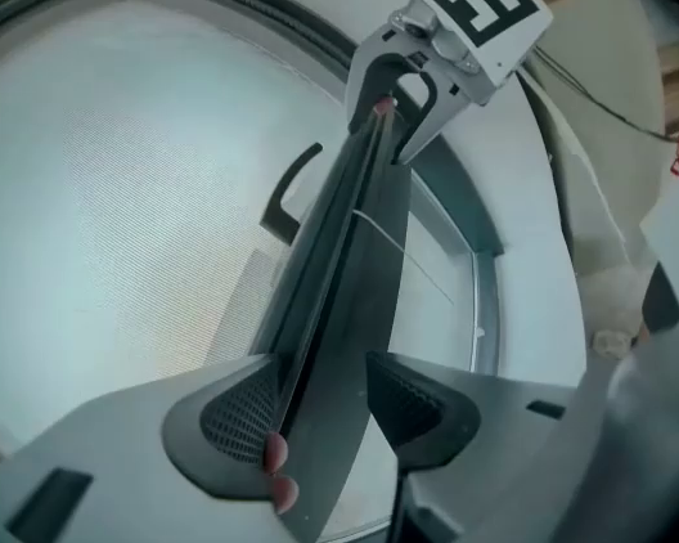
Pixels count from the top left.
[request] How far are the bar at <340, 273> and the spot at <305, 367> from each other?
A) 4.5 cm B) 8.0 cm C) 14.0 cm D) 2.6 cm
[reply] B
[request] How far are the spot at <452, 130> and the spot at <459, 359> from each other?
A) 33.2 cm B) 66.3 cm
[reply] B
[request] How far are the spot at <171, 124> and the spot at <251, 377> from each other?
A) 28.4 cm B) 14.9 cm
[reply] A
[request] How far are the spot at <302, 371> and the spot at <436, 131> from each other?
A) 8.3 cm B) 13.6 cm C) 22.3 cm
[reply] C
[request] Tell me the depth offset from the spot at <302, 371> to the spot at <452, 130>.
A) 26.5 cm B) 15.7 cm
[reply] A
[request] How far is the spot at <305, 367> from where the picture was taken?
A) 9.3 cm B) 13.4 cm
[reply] B
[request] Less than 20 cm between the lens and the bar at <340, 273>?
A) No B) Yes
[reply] B
